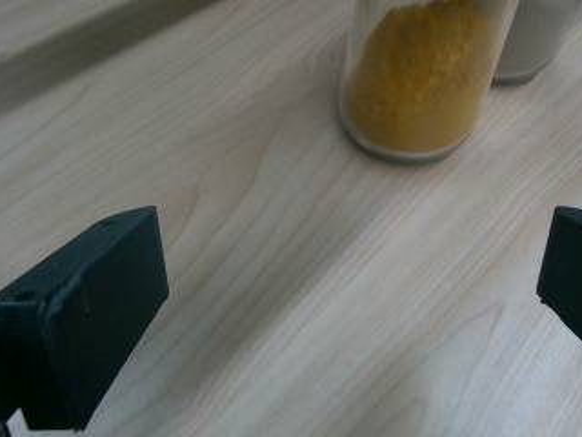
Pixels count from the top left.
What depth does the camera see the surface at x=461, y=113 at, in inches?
6.2 inches

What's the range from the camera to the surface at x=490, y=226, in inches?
5.9 inches

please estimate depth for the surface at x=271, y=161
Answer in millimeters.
174 millimeters

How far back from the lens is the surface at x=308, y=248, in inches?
5.9 inches

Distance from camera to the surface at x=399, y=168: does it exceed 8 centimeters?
yes

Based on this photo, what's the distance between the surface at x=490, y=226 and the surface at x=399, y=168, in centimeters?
4.4 centimeters

